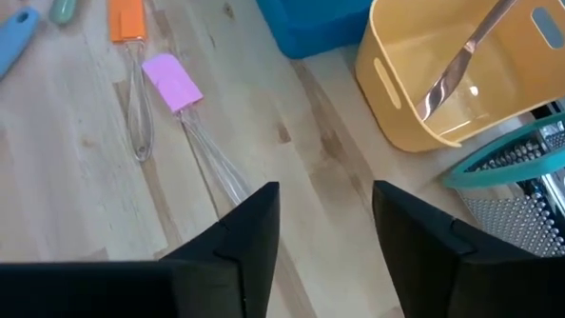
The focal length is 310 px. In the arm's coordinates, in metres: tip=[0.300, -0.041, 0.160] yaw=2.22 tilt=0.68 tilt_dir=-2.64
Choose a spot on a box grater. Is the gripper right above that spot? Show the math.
Box grater: pixel (529, 183)
Spot straight below the gripper: (291, 225)
Offset right in the image: about 0.157 m
Offset up in the image: about 0.024 m
Image right, in the arm's axes = (cos(yaw), sin(yaw)) = (cos(2.22), sin(2.22)) = (-0.605, 0.797)
Image up, in the arm's axes = (-sin(yaw), cos(yaw)) = (-0.797, -0.605)
Move = offset right * image right + offset up * image up = 0.157 * (-0.605, 0.797) + 0.024 * (-0.797, -0.605) = (-0.114, 0.111) m
New position = tip + move = (0.300, -0.041) + (-0.114, 0.111) = (0.186, 0.070) m
Distance to move = sqrt((-0.114)^2 + 0.111^2) = 0.159 m
Lined up (within 0.02 m)? 0.159 >= 0.02, so no
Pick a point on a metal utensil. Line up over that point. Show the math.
Metal utensil: pixel (444, 86)
Spot straight below the gripper: (291, 225)
Offset right in the image: about 0.147 m
Offset up in the image: about 0.133 m
Image right, in the arm's axes = (cos(yaw), sin(yaw)) = (cos(2.22), sin(2.22)) = (-0.605, 0.797)
Image up, in the arm's axes = (-sin(yaw), cos(yaw)) = (-0.797, -0.605)
Move = offset right * image right + offset up * image up = 0.147 * (-0.605, 0.797) + 0.133 * (-0.797, -0.605) = (-0.195, 0.037) m
New position = tip + move = (0.300, -0.041) + (-0.195, 0.037) = (0.105, -0.004) m
Distance to move = sqrt((-0.195)^2 + 0.037^2) = 0.198 m
Lined up before moving (within 0.02 m)? 0.198 >= 0.02, so no
